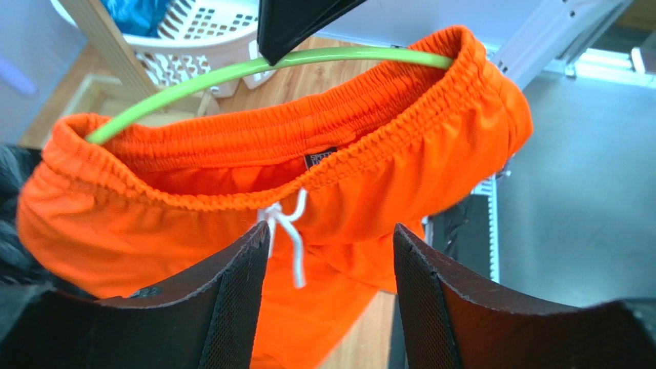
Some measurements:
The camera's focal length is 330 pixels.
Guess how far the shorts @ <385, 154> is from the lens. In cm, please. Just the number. 24.4
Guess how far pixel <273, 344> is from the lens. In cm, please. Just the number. 44.8
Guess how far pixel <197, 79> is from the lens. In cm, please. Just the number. 19.6
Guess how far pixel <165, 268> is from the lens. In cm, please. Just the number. 27.2
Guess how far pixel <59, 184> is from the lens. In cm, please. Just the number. 21.5
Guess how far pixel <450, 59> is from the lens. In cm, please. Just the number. 23.5
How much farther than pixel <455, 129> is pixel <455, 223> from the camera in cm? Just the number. 31.1
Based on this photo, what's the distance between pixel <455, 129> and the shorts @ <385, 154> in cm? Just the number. 5.6
